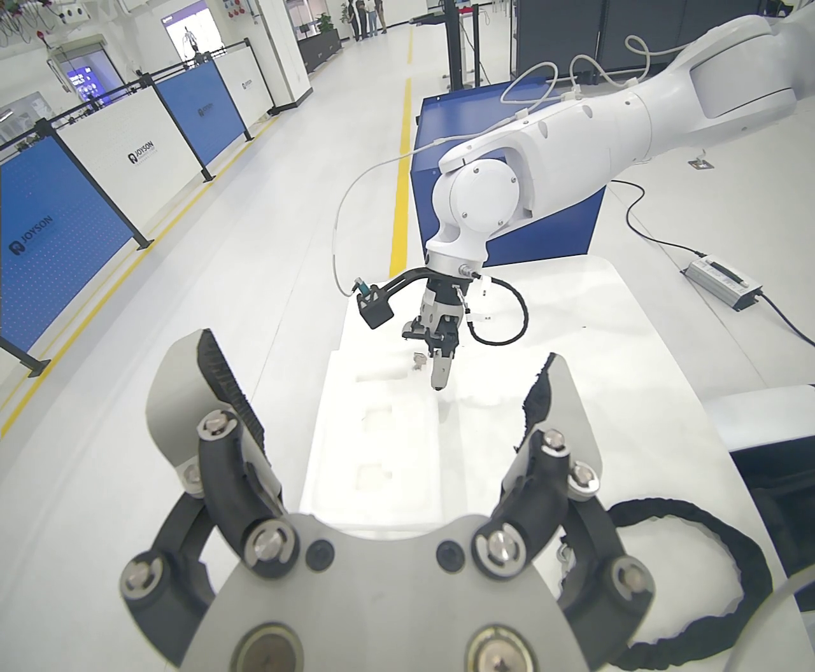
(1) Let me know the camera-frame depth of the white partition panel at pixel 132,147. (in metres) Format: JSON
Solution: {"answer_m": 2.742}
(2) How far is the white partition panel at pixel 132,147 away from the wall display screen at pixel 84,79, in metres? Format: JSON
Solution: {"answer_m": 2.875}
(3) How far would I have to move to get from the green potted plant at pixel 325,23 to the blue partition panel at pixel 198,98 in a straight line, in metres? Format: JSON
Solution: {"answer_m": 3.740}
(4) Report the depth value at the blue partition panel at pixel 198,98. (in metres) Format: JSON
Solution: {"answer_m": 3.552}
